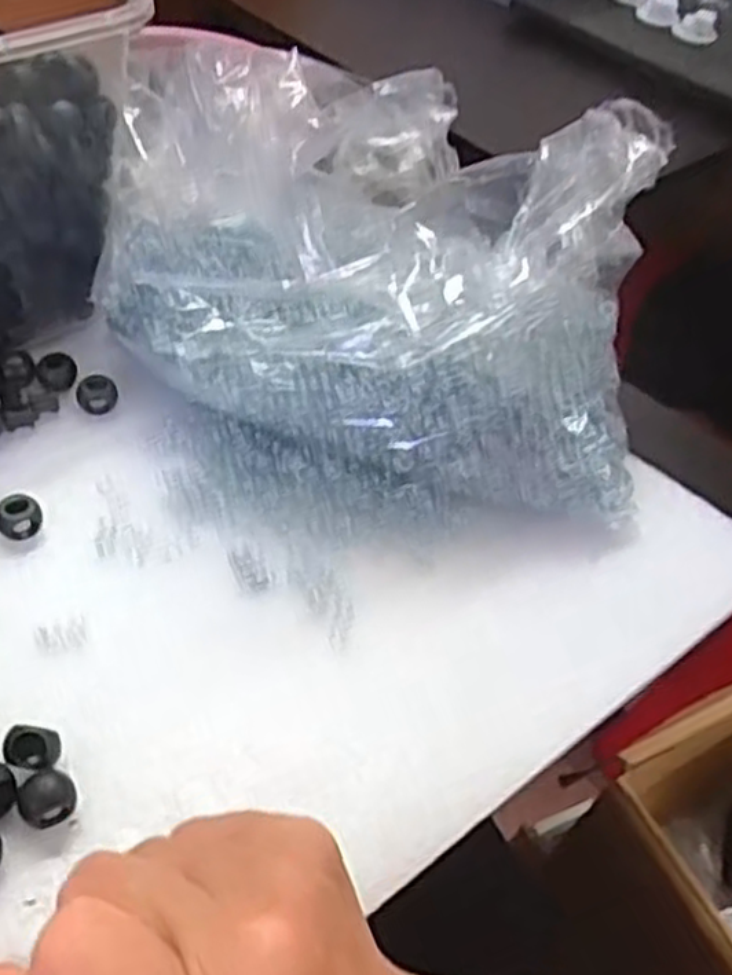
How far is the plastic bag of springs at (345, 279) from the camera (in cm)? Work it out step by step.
Edges: (102, 250), (617, 326)
Actual size ≈ 21.3 cm
Apparent size = √((617 - 102)² + (326 - 250)²) = 521 px
Focal length ≈ 980 px
Depth = focal length × actual size / apparent size = 980 × 21.3 / 521 = 40.1 cm
